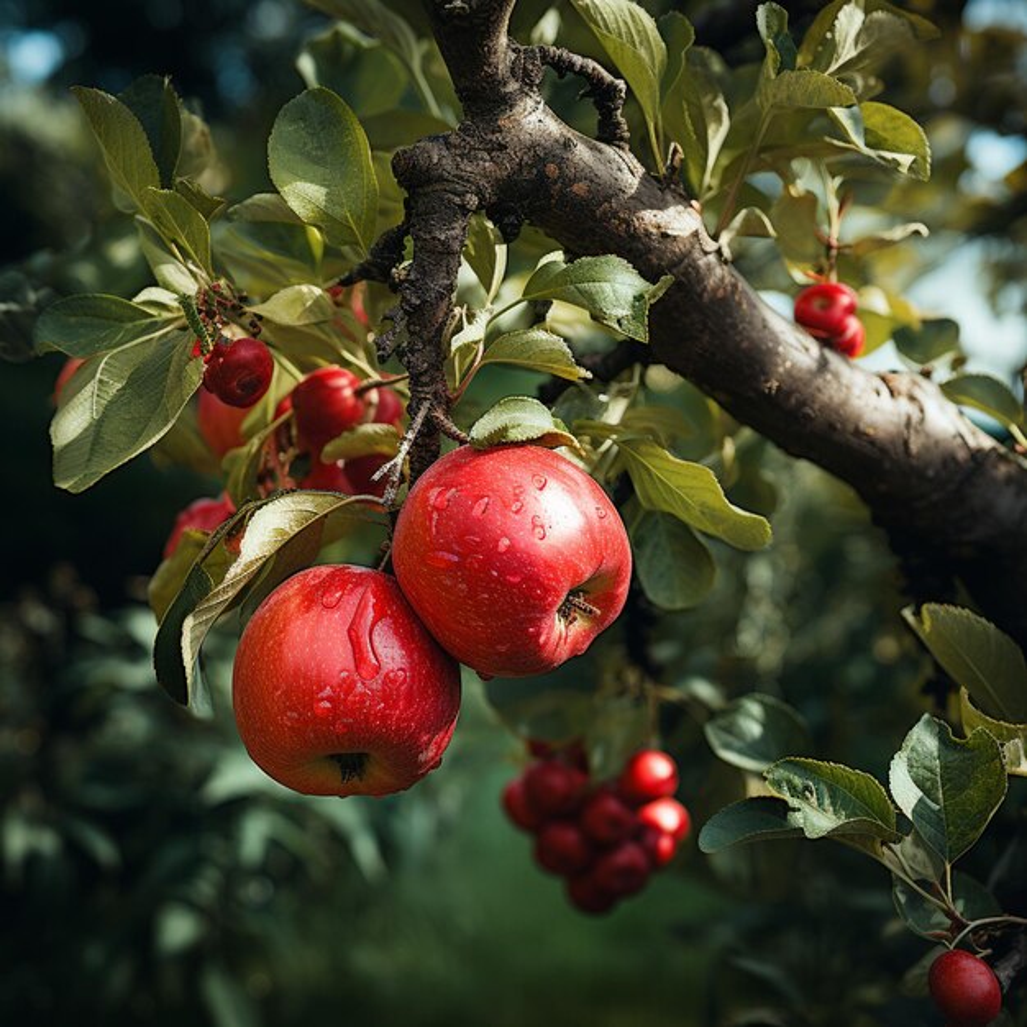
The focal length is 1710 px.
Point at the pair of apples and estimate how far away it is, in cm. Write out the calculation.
Pixel: (437, 616)
Endpoints: (250, 753), (601, 491)
Size in pixels = sqrt((601 - 250)**2 + (753 - 491)**2) = 438 px
Actual size ~ 13.0 cm
Depth = focal length * actual size / size in pixels = 1710 * 13.0 / 438 = 50.8 cm
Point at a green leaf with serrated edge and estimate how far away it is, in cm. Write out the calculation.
Pixel: (235, 579)
Endpoints: (156, 670), (304, 492)
Size in pixels = sqrt((304 - 156)**2 + (670 - 492)**2) = 231 px
Actual size ~ 7.1 cm
Depth = focal length * actual size / size in pixels = 1710 * 7.1 / 231 = 52.6 cm
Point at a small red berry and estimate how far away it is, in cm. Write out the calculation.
Pixel: (327, 406)
Endpoints: (307, 447), (345, 369)
Size in pixels = sqrt((345 - 307)**2 + (447 - 369)**2) = 87 px
Actual size ~ 3.0 cm
Depth = focal length * actual size / size in pixels = 1710 * 3.0 / 87 = 59.0 cm
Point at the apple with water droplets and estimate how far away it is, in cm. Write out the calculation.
Pixel: (511, 558)
Endpoints: (415, 484), (602, 629)
Size in pixels = sqrt((602 - 415)**2 + (629 - 484)**2) = 237 px
Actual size ~ 6.9 cm
Depth = focal length * actual size / size in pixels = 1710 * 6.9 / 237 = 49.8 cm
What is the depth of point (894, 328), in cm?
72.2
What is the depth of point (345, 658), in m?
0.504
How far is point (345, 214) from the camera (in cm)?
56.0
